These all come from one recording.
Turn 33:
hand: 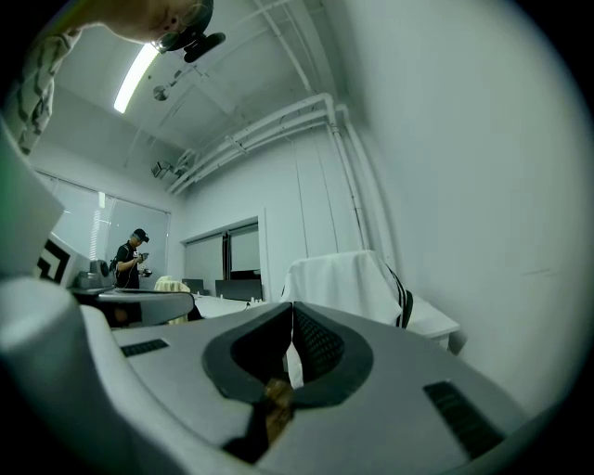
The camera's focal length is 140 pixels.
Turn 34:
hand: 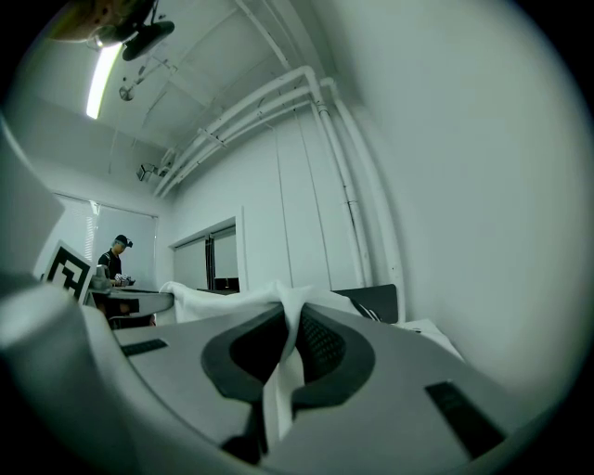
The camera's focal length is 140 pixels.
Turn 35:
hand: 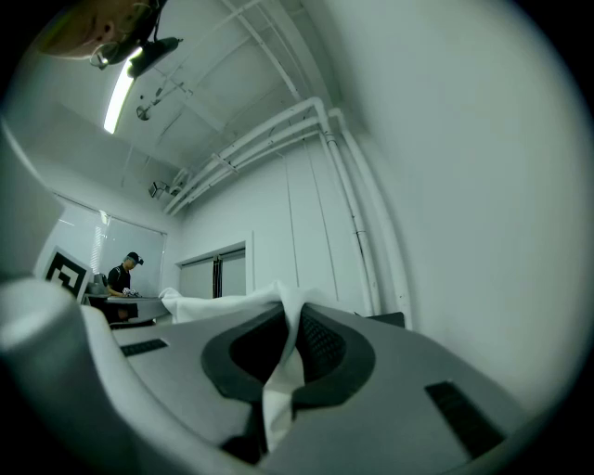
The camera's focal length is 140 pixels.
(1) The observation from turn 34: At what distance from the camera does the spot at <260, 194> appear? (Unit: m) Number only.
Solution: 1.32
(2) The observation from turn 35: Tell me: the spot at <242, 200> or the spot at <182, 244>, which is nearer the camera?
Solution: spot at <242, 200>
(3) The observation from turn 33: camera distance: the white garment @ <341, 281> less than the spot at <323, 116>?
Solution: Yep
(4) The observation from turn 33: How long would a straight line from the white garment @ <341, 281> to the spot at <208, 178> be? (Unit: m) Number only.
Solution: 2.98
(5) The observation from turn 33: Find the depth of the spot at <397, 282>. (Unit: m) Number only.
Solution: 0.39
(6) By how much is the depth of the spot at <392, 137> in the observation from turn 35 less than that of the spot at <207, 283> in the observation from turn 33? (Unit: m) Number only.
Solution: 1.29
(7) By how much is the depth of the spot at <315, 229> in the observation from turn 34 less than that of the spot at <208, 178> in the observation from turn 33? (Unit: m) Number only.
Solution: 1.31
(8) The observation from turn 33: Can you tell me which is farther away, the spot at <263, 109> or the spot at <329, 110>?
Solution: spot at <263, 109>
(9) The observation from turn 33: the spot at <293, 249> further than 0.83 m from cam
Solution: Yep
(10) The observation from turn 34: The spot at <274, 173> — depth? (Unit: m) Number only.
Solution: 1.28
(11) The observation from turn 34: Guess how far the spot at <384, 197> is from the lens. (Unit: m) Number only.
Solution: 0.81
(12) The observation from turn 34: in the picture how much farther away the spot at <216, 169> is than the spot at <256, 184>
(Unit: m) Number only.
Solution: 0.39
